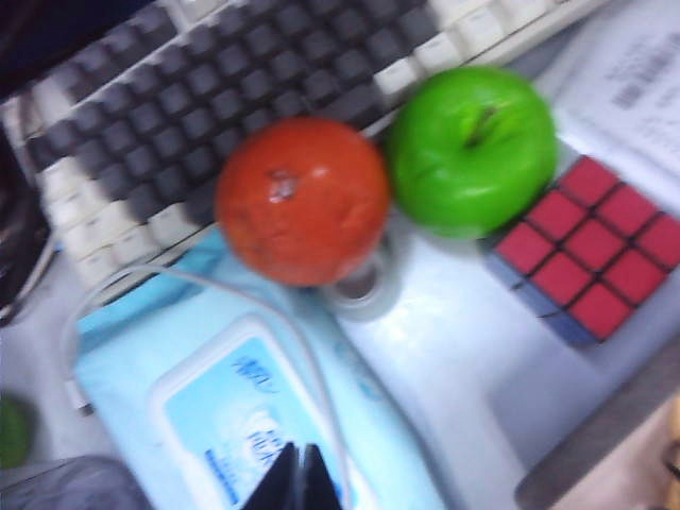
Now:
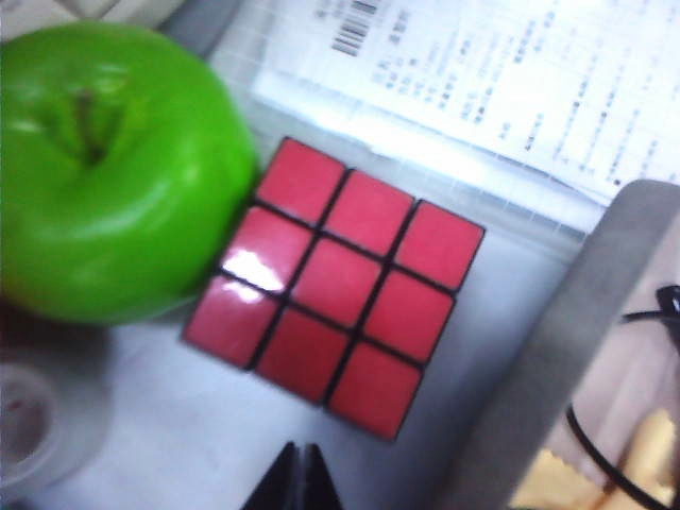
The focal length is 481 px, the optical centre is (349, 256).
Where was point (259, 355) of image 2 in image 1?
[535, 271]
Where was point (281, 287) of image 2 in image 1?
[558, 238]
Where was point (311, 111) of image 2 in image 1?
[583, 140]
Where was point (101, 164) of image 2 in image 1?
[480, 147]
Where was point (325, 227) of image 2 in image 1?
[595, 212]
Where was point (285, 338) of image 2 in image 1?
[553, 266]
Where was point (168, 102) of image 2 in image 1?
[527, 122]
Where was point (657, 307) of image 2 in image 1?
out of view
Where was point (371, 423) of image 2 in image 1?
[592, 328]
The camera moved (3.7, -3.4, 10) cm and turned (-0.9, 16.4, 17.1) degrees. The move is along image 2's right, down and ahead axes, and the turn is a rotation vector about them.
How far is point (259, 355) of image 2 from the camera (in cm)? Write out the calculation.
In image 1: (535, 271)
Lens distortion: small
Without the rotation = (535, 271) rotated by (0.9, -16.4, -17.1) degrees = (386, 231)
Parallax in x = 386 - 259 = 127 px
Pixels from centre = 386 - 349 = 37 px
Depth = (focal length * move right - pixels from centre * move ahead) / parallax = (481 * 3.7 - 37 * 10) / 127 = (1779.7 - 370) / 127 = 1409.7 / 127 = 11.1 cm
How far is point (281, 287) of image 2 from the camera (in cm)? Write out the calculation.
In image 1: (558, 238)
Lens distortion: small
Without the rotation = (558, 238) rotated by (0.9, -16.4, -17.1) degrees = (397, 195)
Parallax in x = 397 - 281 = 116 px
Pixels from centre = 397 - 349 = 48 px
Depth = (focal length * move right - pixels from centre * move ahead) / parallax = (481 * 3.7 - 48 * 10) / 116 = (1779.7 - 480) / 116 = 1299.7 / 116 = 11.2 cm
